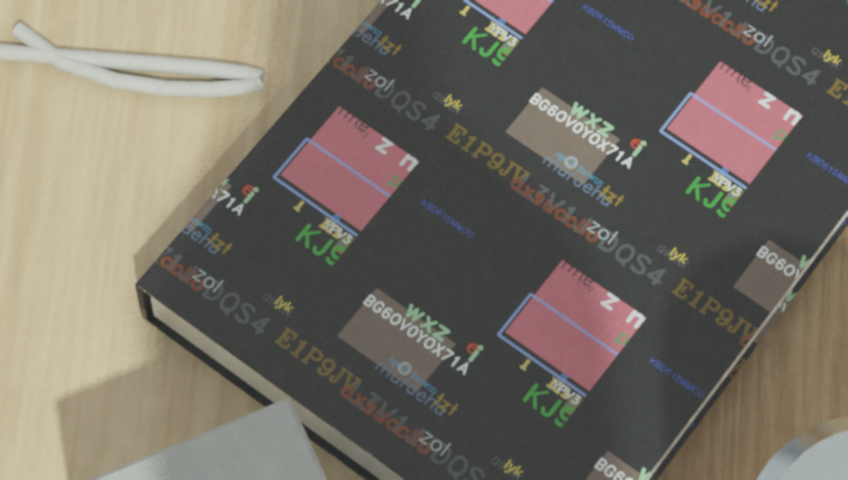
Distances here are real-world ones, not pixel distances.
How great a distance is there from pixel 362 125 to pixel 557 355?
0.248 feet

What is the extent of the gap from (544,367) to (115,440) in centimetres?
10.5

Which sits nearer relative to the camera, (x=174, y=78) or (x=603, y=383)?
(x=603, y=383)

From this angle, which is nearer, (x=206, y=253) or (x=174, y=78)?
(x=206, y=253)

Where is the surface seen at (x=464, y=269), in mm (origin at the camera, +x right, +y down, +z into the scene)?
(10, 7, 625)

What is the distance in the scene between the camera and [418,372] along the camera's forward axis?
61.4 cm

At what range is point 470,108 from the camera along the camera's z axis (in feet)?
2.106

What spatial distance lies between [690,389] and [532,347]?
38mm

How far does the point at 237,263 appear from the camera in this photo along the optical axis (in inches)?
24.57

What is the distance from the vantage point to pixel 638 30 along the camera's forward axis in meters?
0.652

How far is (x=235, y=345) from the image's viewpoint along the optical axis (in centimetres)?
61.6

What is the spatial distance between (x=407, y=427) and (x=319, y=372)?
0.025 m

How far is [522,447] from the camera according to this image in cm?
60.7

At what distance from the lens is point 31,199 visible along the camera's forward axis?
0.654 metres

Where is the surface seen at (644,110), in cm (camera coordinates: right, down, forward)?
(5.4, -3.2, 64.3)

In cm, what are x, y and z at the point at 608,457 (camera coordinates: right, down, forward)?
(4.3, 5.0, 60.7)

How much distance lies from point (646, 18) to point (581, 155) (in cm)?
4.2

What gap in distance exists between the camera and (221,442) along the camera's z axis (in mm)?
567

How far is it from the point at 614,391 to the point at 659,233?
42 mm

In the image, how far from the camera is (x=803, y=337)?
646 mm
